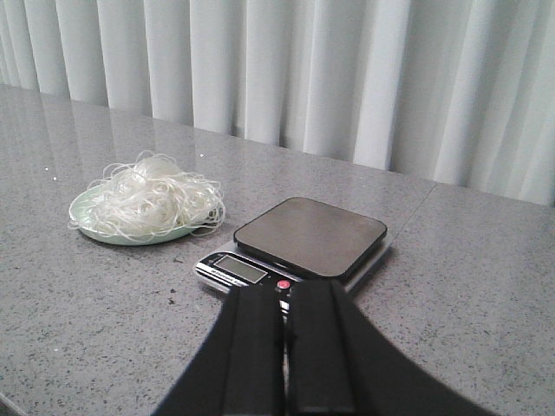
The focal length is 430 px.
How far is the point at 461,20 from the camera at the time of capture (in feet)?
2.233

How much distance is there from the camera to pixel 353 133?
33.39 inches

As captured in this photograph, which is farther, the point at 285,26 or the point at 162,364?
the point at 285,26

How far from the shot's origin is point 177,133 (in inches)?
36.38

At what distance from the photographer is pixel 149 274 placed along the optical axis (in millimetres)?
465

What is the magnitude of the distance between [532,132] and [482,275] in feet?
0.998

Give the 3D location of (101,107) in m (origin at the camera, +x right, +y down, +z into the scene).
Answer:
(-0.445, -0.231, 1.102)

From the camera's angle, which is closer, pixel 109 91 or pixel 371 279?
pixel 371 279

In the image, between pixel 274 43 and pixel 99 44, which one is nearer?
pixel 274 43

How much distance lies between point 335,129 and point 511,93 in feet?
1.028

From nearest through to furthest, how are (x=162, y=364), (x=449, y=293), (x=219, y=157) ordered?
(x=162, y=364) < (x=449, y=293) < (x=219, y=157)

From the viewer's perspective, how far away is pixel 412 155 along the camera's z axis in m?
0.803

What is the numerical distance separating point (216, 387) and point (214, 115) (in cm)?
93.1

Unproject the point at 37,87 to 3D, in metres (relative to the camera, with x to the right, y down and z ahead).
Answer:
(-0.674, -0.313, 1.225)

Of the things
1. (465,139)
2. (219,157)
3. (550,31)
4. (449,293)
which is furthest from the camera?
(219,157)

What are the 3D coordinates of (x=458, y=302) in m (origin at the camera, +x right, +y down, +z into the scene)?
(0.189, 0.107, 0.442)

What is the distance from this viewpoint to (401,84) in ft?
2.458

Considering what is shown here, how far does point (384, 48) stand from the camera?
29.19 inches

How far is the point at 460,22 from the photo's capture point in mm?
683

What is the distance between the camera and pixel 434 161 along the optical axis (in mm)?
776

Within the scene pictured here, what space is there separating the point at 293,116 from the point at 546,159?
457 mm

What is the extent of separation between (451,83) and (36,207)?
0.665 metres

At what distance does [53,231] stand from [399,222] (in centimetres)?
45.3
